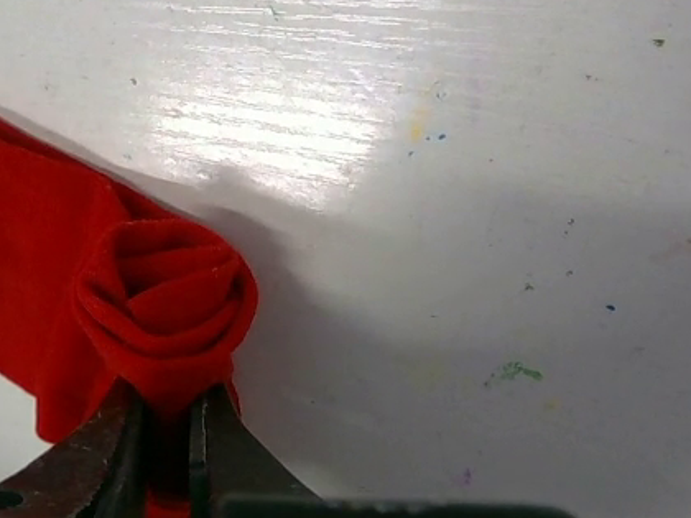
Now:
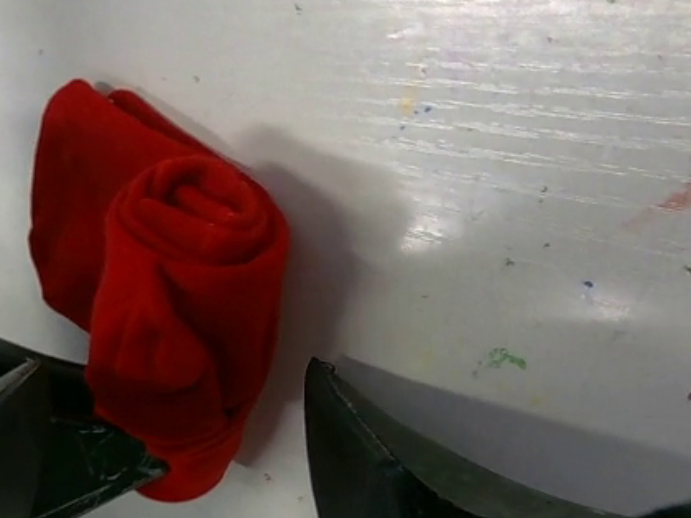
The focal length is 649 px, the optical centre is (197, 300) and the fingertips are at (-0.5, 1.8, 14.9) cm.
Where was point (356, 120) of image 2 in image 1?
[352, 143]
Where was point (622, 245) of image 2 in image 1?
[647, 275]
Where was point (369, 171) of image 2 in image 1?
[369, 196]
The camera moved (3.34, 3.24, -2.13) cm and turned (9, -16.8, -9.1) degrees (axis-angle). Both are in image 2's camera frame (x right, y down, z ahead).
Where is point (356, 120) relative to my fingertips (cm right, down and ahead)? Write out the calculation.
In image 1: (352, 143)
Lens distortion: small
Corrected for the turn = (352, 143) rotated by (-9, 16.8, 9.1) degrees = (586, 280)
Shift in x = 586 - 356 = 230 px
Pixels from centre = 586 - 197 = 389 px
Depth = (focal length * move right - pixels from centre * move ahead) / shift = (649 * 3.34 - 389 * (-2.13)) / 230 = (2167.66 - (-828.57)) / 230 = 2996.23 / 230 = 13.0 cm
Right of the camera = (x - centre x) * depth / focal length = (356 - 197) * 13.0 / 649 = 3.2 cm
Down from the camera = (y - centre y) * depth / focal length = (120 - 300) * 13.0 / 649 = -3.6 cm
From the fingertips = (right, down, depth) - fingertips = (3.2, -3.6, 13.0) - (-0.5, 1.8, 14.9) = (3.7, -5.4, -1.9) cm
Is that point where the fingertips would close? no
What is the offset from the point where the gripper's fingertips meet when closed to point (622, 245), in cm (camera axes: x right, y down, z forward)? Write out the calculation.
In image 1: (647, 275)
Lens distortion: small
Corrected for the turn = (647, 275) rotated by (-9, 16.8, 9.1) degrees = (1015, 502)
Shift in x = 1015 - 622 = 393 px
Pixels from centre = 1015 - 197 = 818 px
Depth = (focal length * move right - pixels from centre * move ahead) / shift = (649 * 3.34 - 818 * (-2.13)) / 393 = (2167.66 - (-1742.34)) / 393 = 3910 / 393 = 9.9 cm
Right of the camera = (x - centre x) * depth / focal length = (622 - 197) * 9.9 / 649 = 6.5 cm
Down from the camera = (y - centre y) * depth / focal length = (245 - 300) * 9.9 / 649 = -0.8 cm
From the fingertips = (right, down, depth) - fingertips = (6.5, -0.8, 9.9) - (-0.5, 1.8, 14.9) = (7.0, -2.6, -5.0) cm
Is that point where the fingertips would close? no
